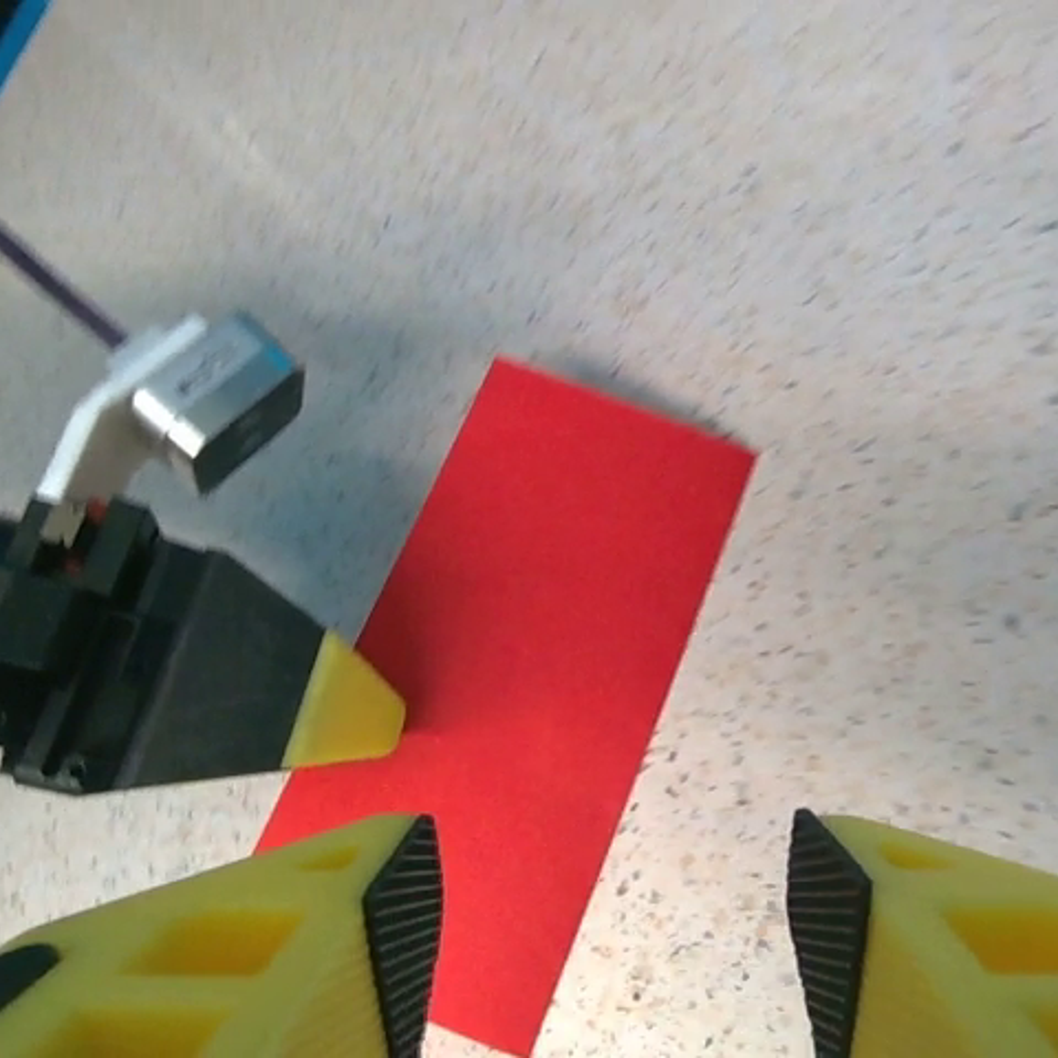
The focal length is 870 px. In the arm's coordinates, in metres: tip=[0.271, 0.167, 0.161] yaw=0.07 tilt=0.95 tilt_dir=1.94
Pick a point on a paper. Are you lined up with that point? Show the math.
Paper: at (556, 640)
Going straight down, the gripper lands at: (840, 900)
Error right in the picture ≈ -0.079 m
Error up in the picture ≈ 0.078 m
Picture right, in the arm's axes = (cos(yaw), sin(yaw)) = (cos(0.07), sin(0.07)) = (0.998, 0.070)
Picture up, in the arm's axes = (-sin(yaw), cos(yaw)) = (-0.070, 0.998)
Move = error right × picture right + error up × picture up = -0.079 × (0.998, 0.070) + 0.078 × (-0.070, 0.998) = (-0.084, 0.072) m
Goal = tip + move = (0.271, 0.167) + (-0.084, 0.072) = (0.187, 0.239) m
Length of the move = √((-0.084)² + 0.072²) = 0.111 m
Lined up (within 0.02 m)? 0.111 ≥ 0.02, so no
